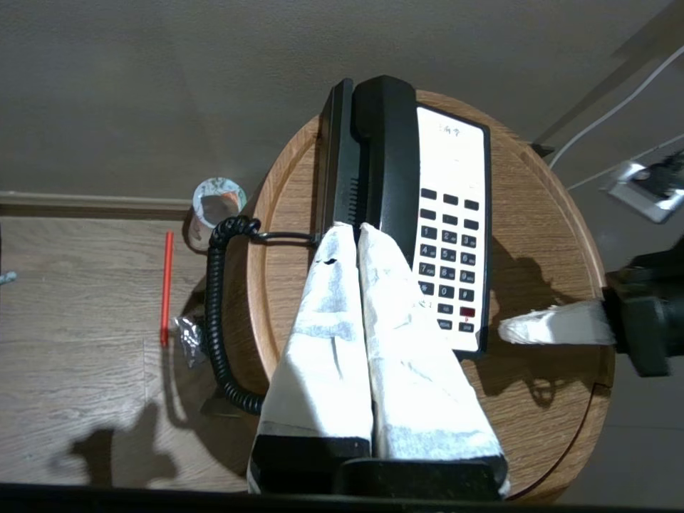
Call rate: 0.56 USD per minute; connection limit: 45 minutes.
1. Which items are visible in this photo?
A corded telephone, a round wooden table, a cup, a red stick-like object, a white cable and parts of a robotic gripper are visible.
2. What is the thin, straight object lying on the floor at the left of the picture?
It is a red, stick-like object resembling a straw or a pen.
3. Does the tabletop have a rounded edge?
Yes, it does.
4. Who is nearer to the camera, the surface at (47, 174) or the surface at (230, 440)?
The surface at (47, 174)
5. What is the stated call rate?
The stated call rate is 0.56 USD per minute.
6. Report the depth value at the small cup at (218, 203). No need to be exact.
About 826 millimetres
